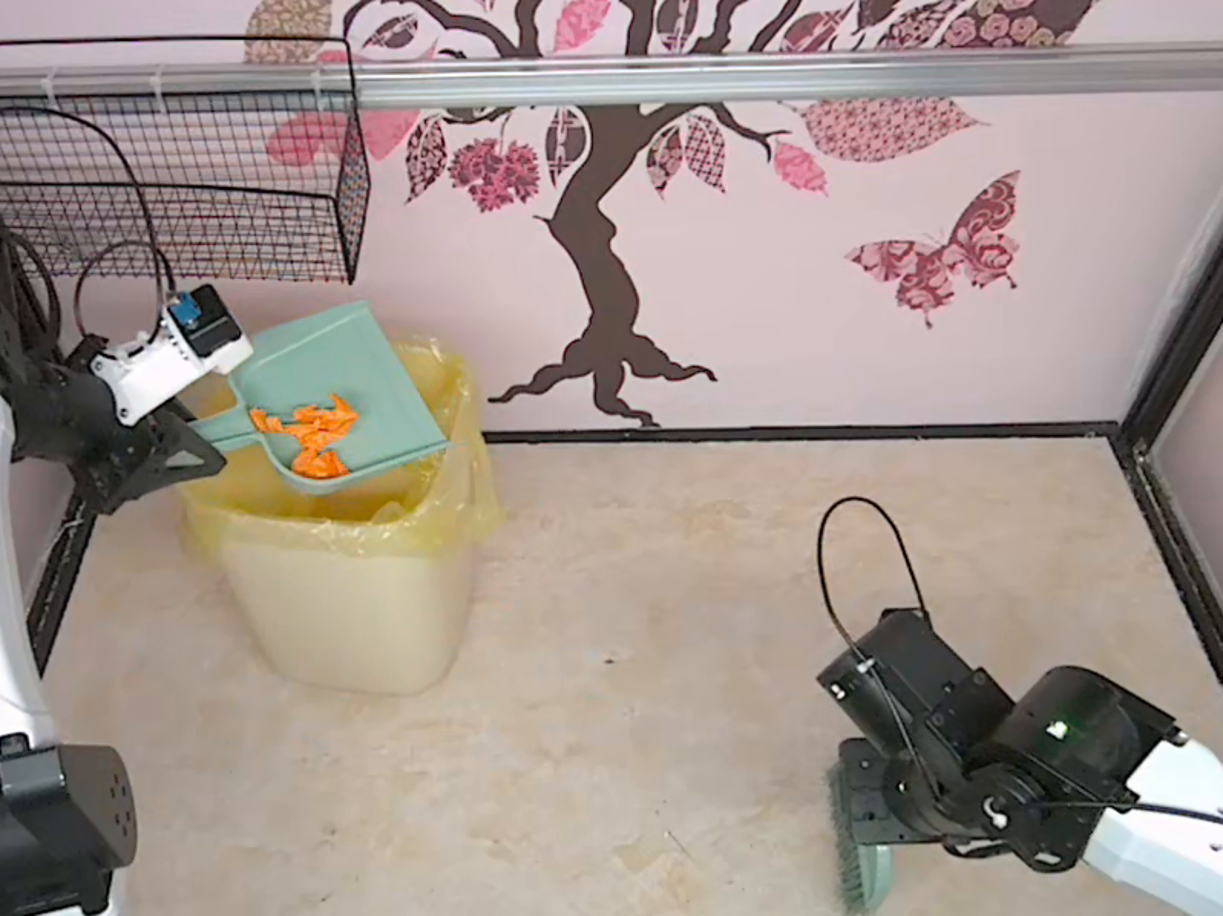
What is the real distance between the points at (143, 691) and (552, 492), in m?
0.46
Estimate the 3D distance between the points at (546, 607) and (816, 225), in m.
0.46
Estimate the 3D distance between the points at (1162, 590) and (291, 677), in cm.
85.6
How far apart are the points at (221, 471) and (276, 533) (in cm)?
6.3
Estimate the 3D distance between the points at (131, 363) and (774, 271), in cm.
68.9
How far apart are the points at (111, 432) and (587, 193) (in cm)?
55.3
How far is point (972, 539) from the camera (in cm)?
114.9
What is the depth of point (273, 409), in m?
0.81
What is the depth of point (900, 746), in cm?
60.1
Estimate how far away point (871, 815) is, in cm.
69.0
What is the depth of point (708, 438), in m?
1.24
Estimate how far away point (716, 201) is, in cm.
106.8
